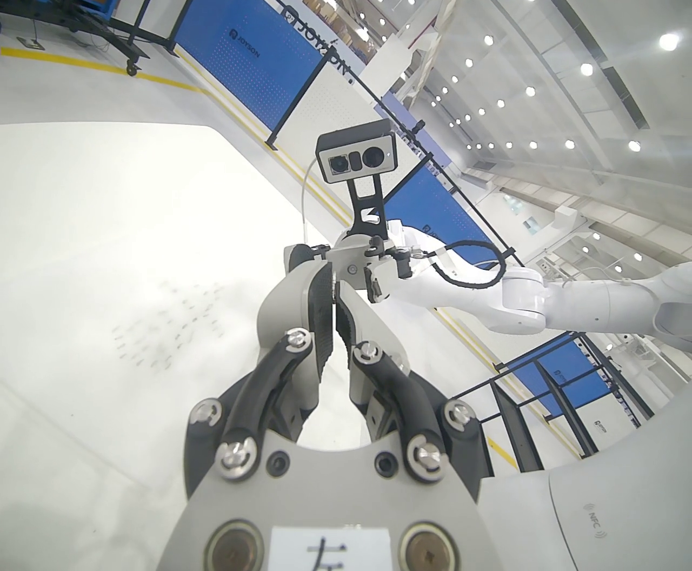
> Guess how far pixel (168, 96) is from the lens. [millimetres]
2059 mm
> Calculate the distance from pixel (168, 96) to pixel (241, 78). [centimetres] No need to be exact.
110 cm
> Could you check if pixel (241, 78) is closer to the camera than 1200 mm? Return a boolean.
false
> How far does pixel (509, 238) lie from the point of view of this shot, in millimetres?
5450 mm
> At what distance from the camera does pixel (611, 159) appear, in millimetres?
3995 mm
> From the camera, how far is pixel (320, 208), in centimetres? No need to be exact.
300 cm
